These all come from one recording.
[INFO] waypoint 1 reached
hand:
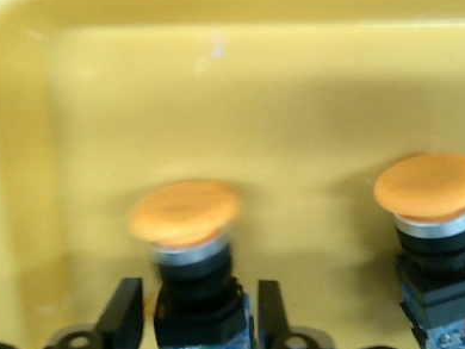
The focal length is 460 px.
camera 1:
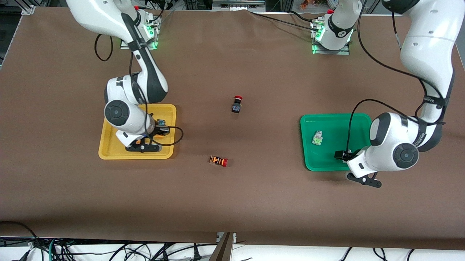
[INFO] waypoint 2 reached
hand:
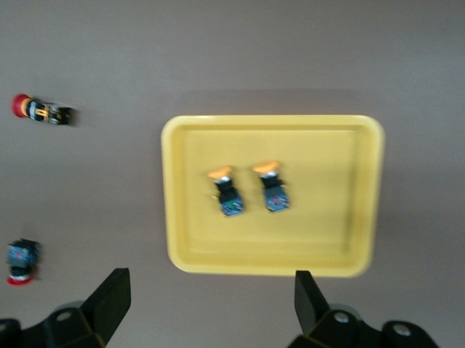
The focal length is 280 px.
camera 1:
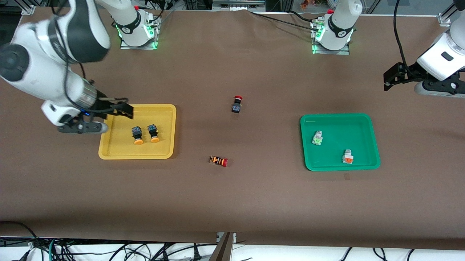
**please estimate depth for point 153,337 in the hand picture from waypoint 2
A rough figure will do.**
55 cm

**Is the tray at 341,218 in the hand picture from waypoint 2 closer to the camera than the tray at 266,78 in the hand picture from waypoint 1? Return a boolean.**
False

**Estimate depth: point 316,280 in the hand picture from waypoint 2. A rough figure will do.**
50 cm

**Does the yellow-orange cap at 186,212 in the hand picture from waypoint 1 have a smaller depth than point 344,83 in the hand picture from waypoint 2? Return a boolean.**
True

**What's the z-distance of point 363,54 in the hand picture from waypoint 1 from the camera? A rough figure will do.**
17 cm

